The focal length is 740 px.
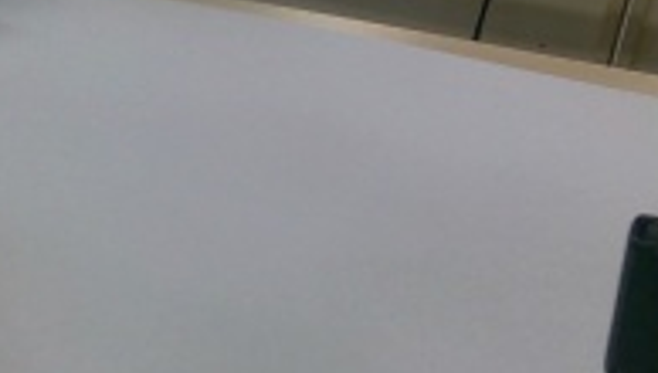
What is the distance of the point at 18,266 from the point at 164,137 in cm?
11.6

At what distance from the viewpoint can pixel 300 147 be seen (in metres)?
0.347

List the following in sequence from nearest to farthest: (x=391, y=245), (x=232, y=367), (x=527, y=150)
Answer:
1. (x=232, y=367)
2. (x=391, y=245)
3. (x=527, y=150)

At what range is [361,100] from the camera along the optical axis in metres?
0.401

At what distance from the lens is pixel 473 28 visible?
1.561m

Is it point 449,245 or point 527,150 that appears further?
point 527,150

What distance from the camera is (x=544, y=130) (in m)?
0.381

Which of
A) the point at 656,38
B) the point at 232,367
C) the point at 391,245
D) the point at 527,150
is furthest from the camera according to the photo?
the point at 656,38

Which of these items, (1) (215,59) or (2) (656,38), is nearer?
(1) (215,59)

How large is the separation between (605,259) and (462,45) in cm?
30.2

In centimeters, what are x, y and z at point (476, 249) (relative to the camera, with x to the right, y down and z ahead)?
(5.1, 2.3, 28.3)

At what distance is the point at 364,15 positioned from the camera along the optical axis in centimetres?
164.1

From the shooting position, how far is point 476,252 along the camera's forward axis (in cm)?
28.2

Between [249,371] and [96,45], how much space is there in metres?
0.304

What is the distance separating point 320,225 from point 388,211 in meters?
0.030

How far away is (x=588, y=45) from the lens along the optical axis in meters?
1.496

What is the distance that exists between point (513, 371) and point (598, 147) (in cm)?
17.3

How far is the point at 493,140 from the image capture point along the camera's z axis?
36.7 centimetres

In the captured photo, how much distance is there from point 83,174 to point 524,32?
1.344 metres

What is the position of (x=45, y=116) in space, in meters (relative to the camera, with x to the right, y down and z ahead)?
(-0.142, -0.035, 0.353)

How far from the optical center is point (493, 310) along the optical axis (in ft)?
0.826

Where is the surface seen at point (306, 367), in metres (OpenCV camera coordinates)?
(-0.007, 0.053, 0.219)

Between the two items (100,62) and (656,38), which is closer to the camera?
(100,62)
